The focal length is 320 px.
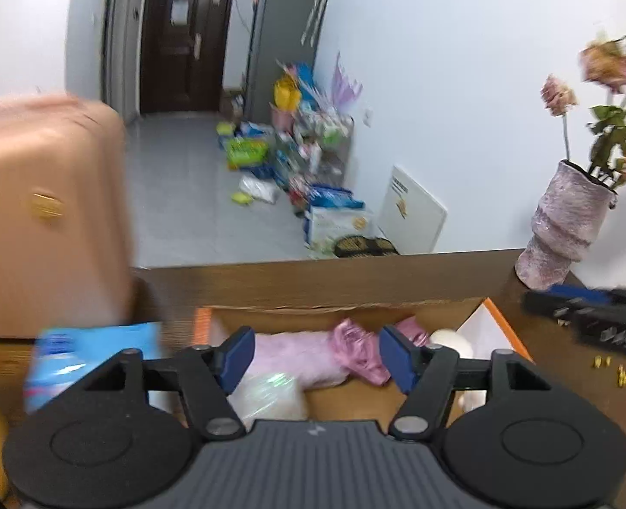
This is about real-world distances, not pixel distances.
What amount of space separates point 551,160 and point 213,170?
2402 millimetres

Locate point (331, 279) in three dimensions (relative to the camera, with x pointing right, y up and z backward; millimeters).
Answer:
(26, -35, -452)

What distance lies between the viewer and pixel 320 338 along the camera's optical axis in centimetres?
31.1

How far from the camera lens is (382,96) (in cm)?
146.1

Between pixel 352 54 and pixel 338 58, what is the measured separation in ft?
0.773

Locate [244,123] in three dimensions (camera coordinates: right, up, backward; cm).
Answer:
(-59.7, 113.7, -260.0)

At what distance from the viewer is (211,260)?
1624mm

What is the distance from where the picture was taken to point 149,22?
293.7 centimetres

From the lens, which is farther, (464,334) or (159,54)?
(159,54)

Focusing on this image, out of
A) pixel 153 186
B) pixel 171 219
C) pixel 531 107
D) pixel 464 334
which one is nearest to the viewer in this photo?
pixel 464 334

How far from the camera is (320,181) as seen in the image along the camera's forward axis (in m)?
1.989

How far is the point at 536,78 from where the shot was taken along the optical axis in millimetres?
639

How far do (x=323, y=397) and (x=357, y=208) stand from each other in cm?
146.4

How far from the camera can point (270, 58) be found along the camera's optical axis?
2.316 meters

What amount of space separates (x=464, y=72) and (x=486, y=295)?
2.861ft

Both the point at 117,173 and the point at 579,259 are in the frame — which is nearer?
the point at 117,173

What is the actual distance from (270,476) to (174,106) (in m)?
4.619

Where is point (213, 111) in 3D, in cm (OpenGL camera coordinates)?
(-135.4, 193.7, -394.3)

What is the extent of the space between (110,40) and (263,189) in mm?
2417

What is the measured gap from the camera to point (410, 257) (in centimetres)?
52.7

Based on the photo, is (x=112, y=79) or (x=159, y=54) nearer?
(x=112, y=79)

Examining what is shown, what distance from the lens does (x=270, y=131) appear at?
8.242 feet

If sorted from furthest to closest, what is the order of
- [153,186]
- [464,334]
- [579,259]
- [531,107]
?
[153,186]
[531,107]
[579,259]
[464,334]
